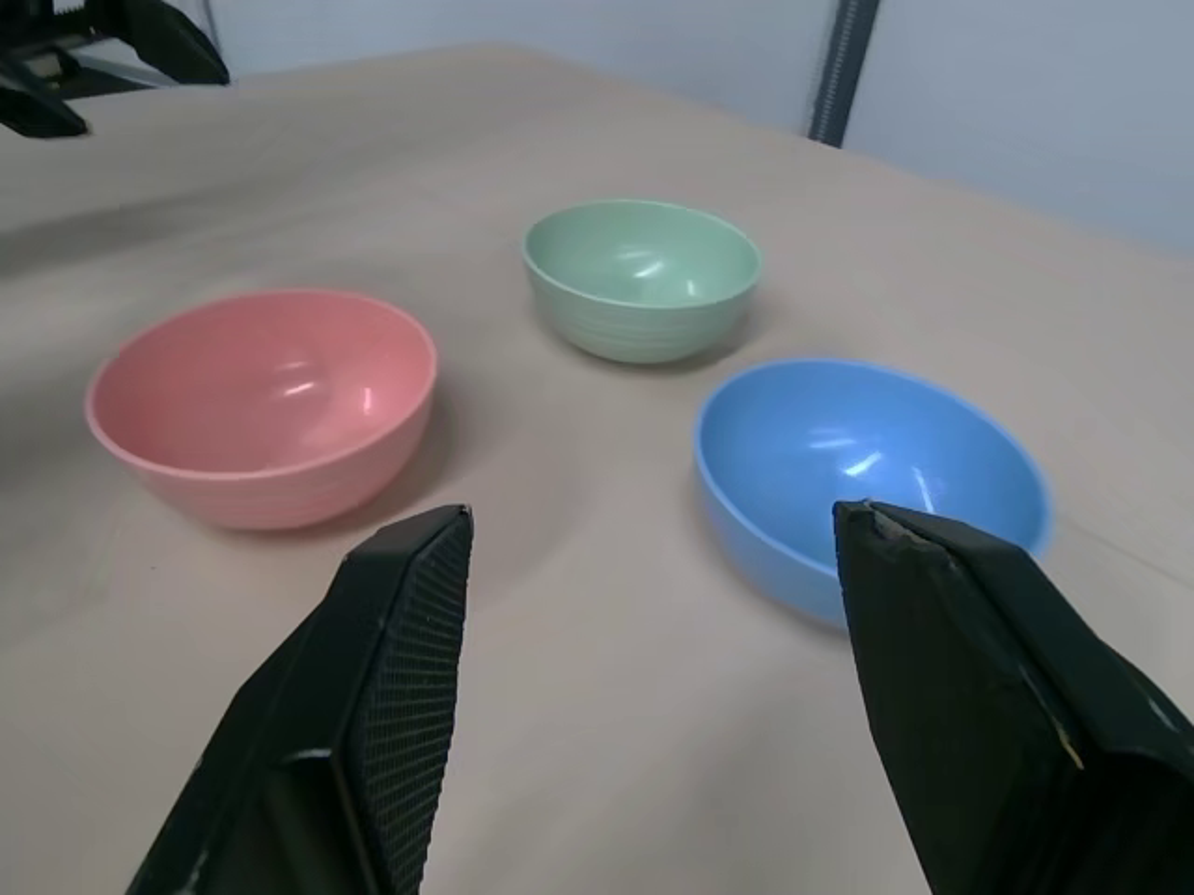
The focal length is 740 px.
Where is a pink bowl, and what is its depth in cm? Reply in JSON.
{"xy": [263, 409], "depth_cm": 33.4}
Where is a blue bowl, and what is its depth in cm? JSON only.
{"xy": [797, 437], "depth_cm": 31.5}
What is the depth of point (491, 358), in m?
0.385
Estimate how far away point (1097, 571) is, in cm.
30.2
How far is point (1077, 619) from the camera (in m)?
0.065
